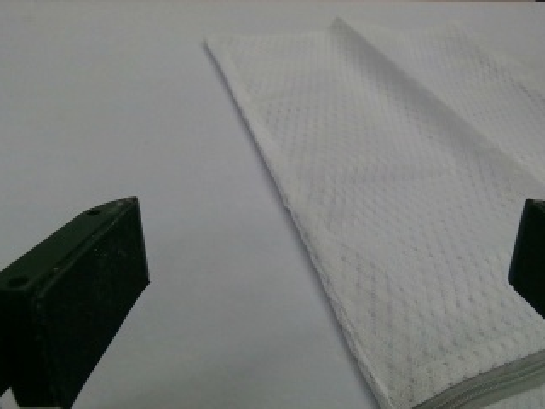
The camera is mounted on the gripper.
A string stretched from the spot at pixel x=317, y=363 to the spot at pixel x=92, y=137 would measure 19 centimeters.
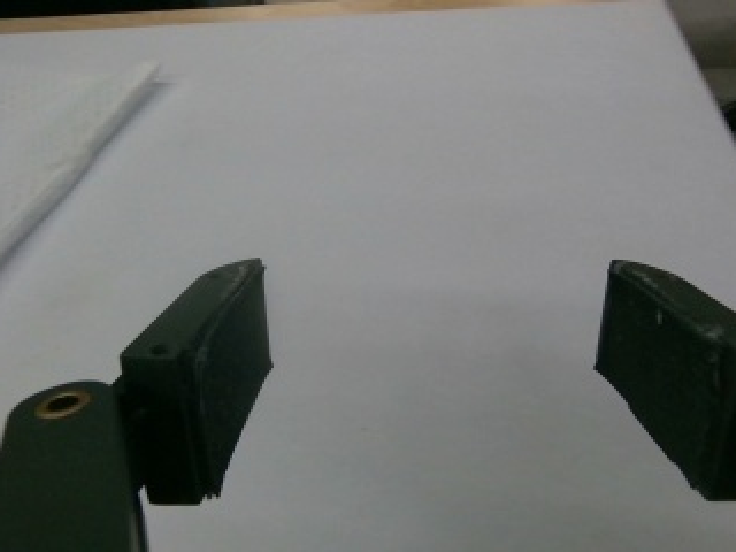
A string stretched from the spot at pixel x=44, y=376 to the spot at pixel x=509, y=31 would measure 33 centimeters.
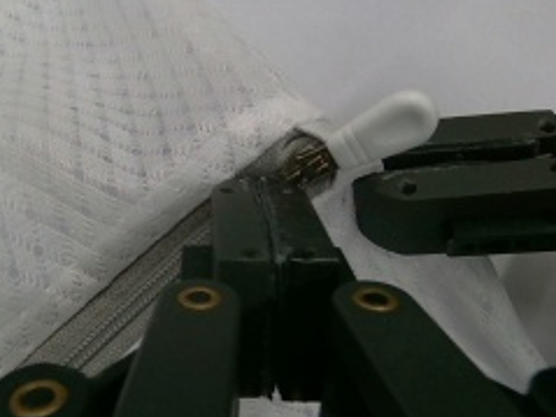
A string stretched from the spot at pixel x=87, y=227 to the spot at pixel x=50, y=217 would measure 1 centimeter.
